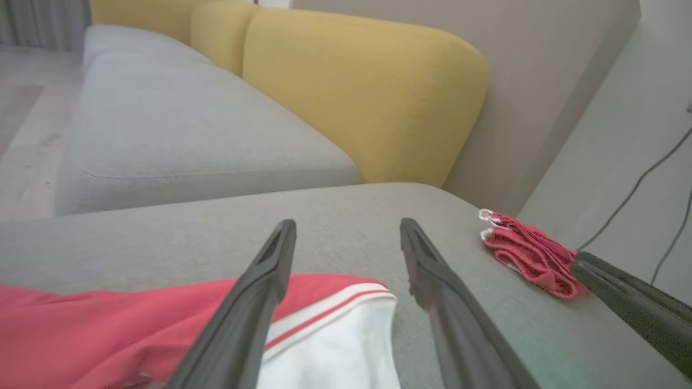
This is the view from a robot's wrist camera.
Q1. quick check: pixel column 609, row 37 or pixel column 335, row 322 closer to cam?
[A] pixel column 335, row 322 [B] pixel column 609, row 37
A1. A

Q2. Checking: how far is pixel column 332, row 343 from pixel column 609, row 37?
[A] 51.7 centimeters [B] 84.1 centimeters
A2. B

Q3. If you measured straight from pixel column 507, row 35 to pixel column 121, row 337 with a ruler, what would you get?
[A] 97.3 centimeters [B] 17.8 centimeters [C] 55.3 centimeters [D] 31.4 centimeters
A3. A

